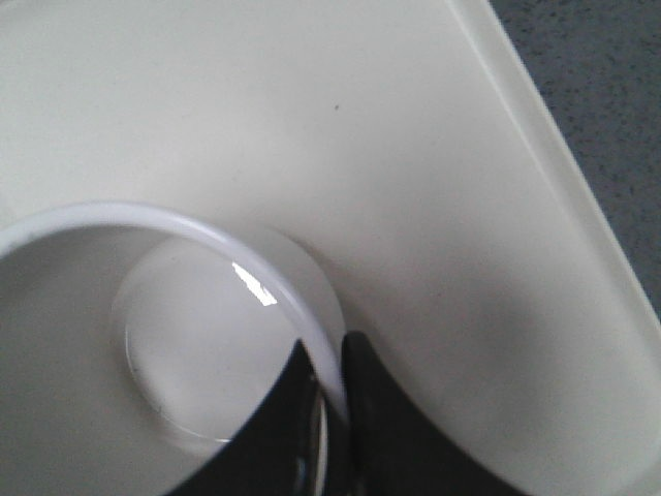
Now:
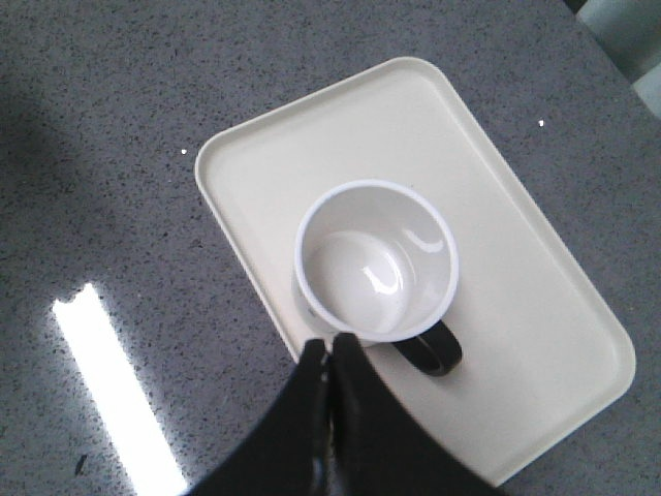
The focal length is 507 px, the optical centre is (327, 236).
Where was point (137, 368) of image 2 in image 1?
out of view
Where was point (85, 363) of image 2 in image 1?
out of view
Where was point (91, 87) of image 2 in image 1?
out of view
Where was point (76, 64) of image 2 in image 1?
out of view
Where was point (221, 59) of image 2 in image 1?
out of view
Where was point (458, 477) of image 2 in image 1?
on the gripper
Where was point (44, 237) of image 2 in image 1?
out of view
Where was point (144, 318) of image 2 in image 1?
out of view
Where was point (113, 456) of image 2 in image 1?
out of view
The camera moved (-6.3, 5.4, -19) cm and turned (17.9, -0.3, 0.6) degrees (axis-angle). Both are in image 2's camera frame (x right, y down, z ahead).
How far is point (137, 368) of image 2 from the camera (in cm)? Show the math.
Same point in image 1: out of view, so can't triangulate
Estimated depth ≈ 33.2 cm
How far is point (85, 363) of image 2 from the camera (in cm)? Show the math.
Same point in image 1: out of view, so can't triangulate
Estimated depth ≈ 32.8 cm
